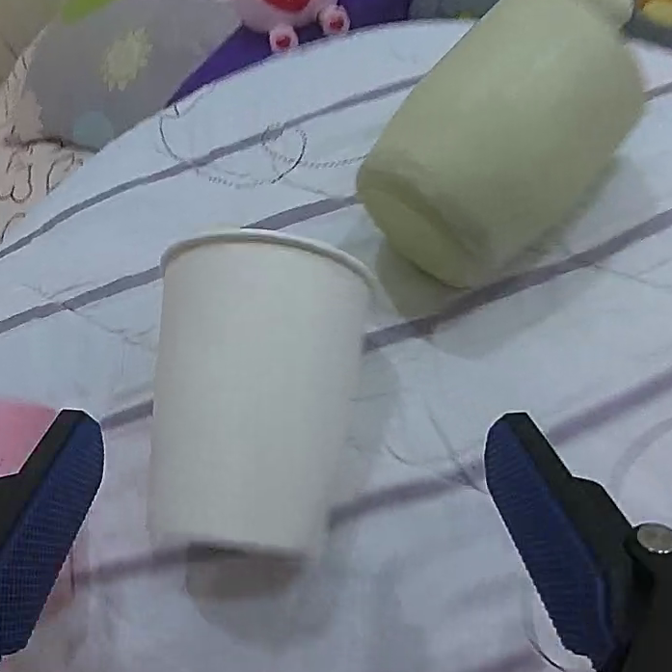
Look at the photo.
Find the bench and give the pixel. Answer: I can't spot any bench.
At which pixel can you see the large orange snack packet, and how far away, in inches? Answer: I don't see the large orange snack packet anywhere in the frame.
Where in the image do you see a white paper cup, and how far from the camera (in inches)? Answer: (255, 388), 6.4 in
